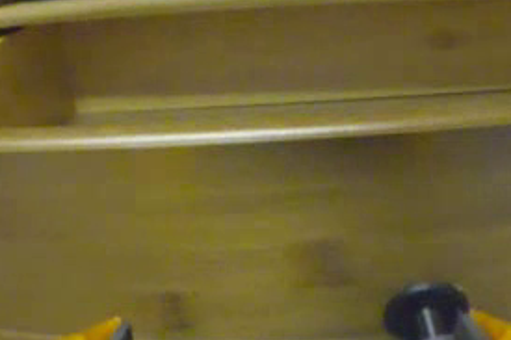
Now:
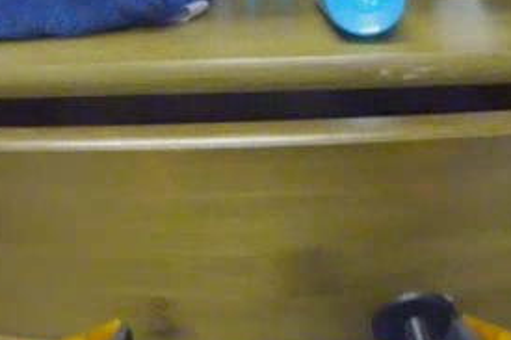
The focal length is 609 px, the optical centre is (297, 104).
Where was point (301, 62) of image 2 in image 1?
out of view
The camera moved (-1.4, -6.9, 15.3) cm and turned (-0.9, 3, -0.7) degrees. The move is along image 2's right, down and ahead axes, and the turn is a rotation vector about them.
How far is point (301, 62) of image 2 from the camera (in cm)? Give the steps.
Match in image 1: out of view, so can't triangulate
Depth ≈ 21.5 cm
